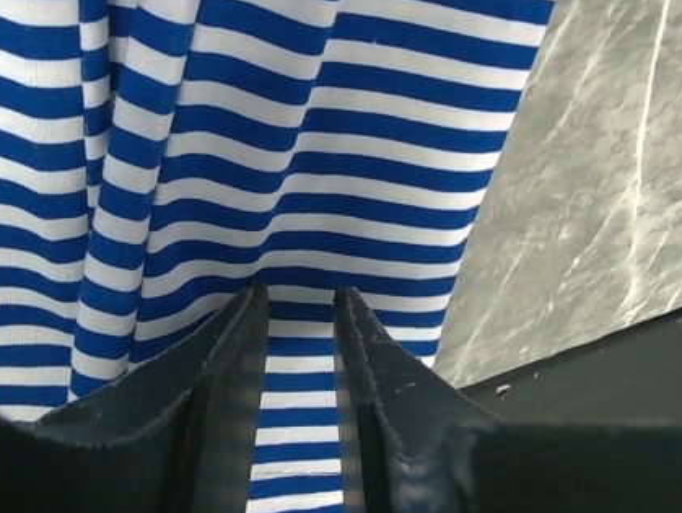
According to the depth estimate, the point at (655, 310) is 23.3 cm from the camera.
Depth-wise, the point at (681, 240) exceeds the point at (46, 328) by 7.9 cm.
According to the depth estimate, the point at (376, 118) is 12.9 cm from the camera.
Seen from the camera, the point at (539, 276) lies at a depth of 19.4 cm.
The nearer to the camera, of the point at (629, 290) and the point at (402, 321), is the point at (402, 321).
